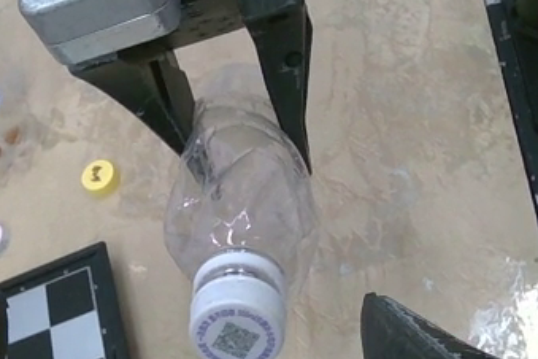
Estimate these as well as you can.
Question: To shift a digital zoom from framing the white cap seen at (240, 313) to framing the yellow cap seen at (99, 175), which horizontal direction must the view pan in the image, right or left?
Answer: left

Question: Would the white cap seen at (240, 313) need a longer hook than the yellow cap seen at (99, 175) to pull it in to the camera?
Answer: no

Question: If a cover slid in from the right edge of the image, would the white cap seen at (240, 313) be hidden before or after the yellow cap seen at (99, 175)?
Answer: before

